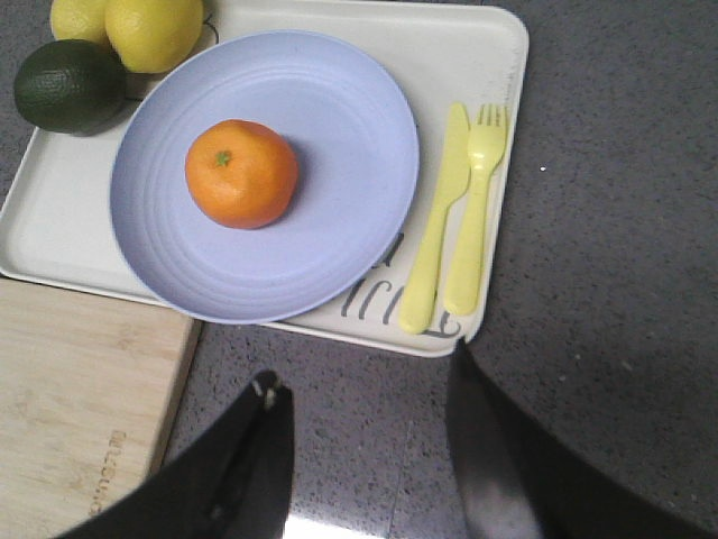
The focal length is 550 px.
Q: Which is nearest the camera out of the spot at pixel 451,431 and the spot at pixel 365,405?
A: spot at pixel 451,431
Q: Which is nearest the camera out of the spot at pixel 84,481 and the spot at pixel 198,490?
A: spot at pixel 198,490
Q: For the log: distance between the spot at pixel 683,224 and the spot at pixel 84,481? Use cm.
A: 41.6
Q: Check whether the distance from the camera to the spot at pixel 346,198 exceeds 90 cm. Reply YES or NO.
A: NO
Q: Between the spot at pixel 451,431 and the spot at pixel 365,405, what's the distance? Use cm.
A: 24.7
